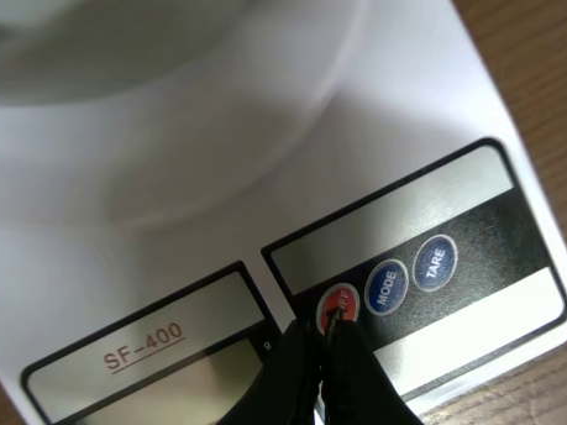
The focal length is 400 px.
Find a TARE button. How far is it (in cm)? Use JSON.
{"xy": [435, 260], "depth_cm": 10.6}
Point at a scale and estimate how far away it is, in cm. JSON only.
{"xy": [386, 221], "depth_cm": 10.5}
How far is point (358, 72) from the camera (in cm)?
10.2
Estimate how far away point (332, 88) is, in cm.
10.0
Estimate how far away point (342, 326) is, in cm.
8.8
